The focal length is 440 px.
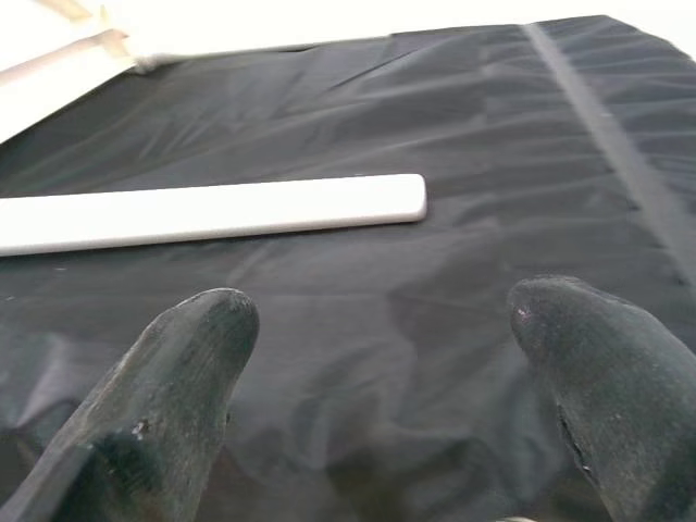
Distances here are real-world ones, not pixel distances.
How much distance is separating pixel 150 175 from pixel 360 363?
24.7 cm

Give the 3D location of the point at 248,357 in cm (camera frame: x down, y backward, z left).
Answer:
(2.3, -9.6, 2.2)

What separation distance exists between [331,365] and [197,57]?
58.9 cm

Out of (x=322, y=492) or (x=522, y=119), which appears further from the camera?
(x=522, y=119)

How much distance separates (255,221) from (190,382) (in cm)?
16.6

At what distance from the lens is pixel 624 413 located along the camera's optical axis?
0.216 ft

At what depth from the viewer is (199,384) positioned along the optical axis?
2.84 inches

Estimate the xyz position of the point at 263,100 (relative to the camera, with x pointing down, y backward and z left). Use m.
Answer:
(-0.152, -0.445, 0.084)

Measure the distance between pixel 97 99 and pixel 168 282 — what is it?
0.439m

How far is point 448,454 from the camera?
0.151m

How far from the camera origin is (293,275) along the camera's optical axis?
0.713ft

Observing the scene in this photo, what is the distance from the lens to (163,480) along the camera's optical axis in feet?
0.203

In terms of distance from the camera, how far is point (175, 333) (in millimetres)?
75

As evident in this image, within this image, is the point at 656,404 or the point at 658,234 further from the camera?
the point at 658,234

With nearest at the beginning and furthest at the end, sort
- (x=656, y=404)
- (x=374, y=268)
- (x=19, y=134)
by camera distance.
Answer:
(x=656, y=404)
(x=374, y=268)
(x=19, y=134)

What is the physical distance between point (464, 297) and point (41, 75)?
0.543m

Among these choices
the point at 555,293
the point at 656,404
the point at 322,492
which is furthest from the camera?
the point at 322,492

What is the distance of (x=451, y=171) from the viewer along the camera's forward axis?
0.285 meters

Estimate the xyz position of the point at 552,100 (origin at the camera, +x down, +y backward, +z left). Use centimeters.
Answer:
(-12.3, -35.9, -16.9)

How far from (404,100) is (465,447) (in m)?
0.317

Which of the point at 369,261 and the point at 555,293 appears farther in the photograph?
the point at 369,261

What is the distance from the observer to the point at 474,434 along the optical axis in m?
0.154

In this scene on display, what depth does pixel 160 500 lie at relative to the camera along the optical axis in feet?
0.205
